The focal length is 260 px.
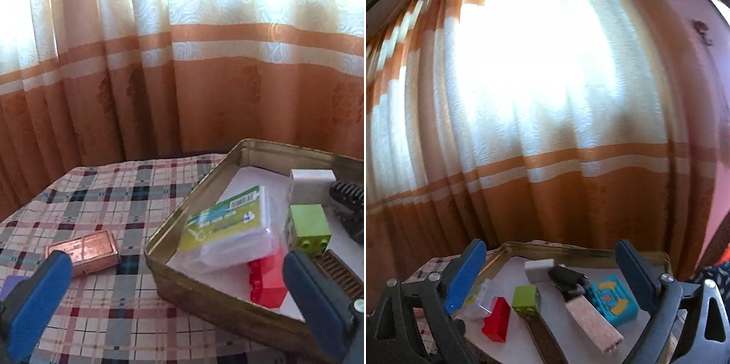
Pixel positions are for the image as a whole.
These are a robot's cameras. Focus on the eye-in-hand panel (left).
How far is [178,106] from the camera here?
464mm

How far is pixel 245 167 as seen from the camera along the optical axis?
0.310 meters

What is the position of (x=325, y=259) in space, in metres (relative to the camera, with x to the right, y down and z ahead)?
(0.116, 0.063, 0.175)

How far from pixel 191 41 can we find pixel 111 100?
0.227m

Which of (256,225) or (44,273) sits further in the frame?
(256,225)

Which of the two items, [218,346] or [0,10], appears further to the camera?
[0,10]

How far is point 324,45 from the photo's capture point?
0.358 m

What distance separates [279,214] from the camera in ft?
0.802

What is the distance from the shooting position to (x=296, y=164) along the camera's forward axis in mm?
277

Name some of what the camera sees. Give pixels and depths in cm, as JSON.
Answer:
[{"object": "black hair clip", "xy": [361, 211], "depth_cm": 18.9}, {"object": "red brick", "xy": [266, 281], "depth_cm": 15.4}, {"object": "green brick", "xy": [309, 232], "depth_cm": 18.3}, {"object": "gold metal tin", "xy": [249, 315], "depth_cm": 13.4}, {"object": "green label", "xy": [229, 228], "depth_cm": 17.5}, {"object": "brown comb", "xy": [346, 278], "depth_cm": 15.6}]

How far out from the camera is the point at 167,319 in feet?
0.585

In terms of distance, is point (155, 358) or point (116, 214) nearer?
point (155, 358)

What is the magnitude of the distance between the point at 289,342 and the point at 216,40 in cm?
45.1

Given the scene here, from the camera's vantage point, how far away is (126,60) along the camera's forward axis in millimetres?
479

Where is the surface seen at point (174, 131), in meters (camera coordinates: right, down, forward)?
(-0.015, -0.104, 0.514)

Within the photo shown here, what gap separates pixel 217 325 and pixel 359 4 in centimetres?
45.8

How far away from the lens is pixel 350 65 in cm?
30.7

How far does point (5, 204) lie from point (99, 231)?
1113 millimetres
